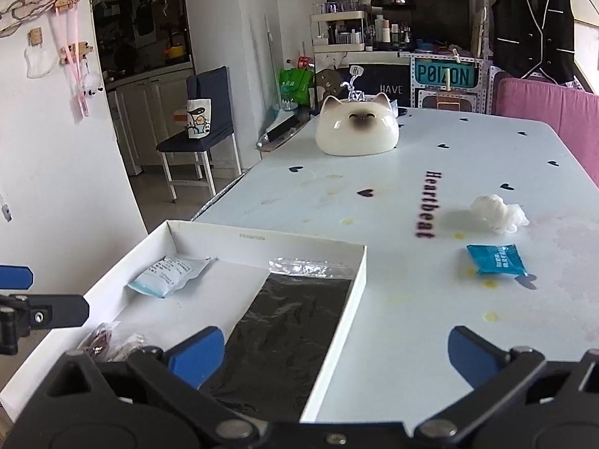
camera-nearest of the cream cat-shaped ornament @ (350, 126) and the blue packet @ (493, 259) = blue packet
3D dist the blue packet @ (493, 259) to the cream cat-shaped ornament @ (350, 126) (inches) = 16
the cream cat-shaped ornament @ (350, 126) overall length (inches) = 6
